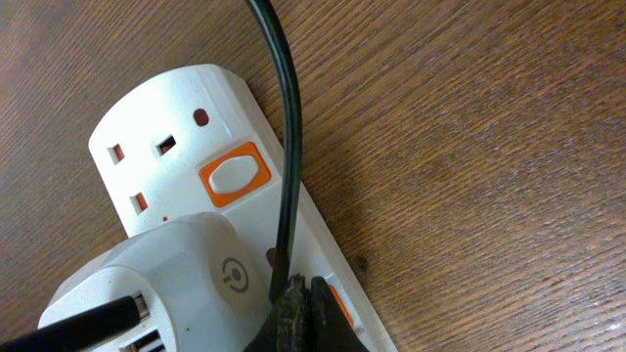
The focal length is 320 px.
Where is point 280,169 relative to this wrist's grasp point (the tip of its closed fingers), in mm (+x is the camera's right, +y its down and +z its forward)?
(-10, -37, 12)

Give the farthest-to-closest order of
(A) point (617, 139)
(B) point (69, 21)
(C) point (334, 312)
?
(B) point (69, 21) → (A) point (617, 139) → (C) point (334, 312)

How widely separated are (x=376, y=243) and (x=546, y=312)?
0.057 m

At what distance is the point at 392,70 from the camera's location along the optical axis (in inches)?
4.57

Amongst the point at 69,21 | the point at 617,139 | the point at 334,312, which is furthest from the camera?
the point at 69,21

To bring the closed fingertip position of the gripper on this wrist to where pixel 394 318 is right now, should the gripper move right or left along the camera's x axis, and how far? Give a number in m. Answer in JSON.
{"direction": "right", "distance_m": 0.031}

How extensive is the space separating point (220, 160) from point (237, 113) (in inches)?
0.69

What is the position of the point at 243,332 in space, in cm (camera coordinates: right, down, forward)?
(-1.6, 3.9, 7.7)

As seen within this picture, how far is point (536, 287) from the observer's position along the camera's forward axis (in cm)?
10.1

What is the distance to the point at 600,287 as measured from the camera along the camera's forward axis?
0.313 feet

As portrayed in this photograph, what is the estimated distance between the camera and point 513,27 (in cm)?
10.4

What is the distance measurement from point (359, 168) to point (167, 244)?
7.1 cm

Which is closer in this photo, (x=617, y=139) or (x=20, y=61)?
(x=617, y=139)

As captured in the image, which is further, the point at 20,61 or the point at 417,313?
the point at 20,61

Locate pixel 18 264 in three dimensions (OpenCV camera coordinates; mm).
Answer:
(-175, 54, 188)

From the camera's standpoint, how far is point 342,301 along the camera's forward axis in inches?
3.91

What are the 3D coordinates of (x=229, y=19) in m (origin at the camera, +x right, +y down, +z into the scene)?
(-0.036, -0.069, 0.139)

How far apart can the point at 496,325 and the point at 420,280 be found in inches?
1.07

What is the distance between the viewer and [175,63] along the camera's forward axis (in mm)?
149

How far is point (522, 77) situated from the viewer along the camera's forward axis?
10.3cm

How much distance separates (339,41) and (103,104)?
0.420 feet

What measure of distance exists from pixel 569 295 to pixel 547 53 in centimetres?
7.7

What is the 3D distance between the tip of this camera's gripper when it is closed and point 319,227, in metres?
0.023

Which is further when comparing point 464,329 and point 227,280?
point 464,329

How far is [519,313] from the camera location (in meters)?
0.102

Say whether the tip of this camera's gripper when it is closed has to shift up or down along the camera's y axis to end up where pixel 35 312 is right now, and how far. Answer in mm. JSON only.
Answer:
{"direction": "down", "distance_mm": 45}

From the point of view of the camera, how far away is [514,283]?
103mm
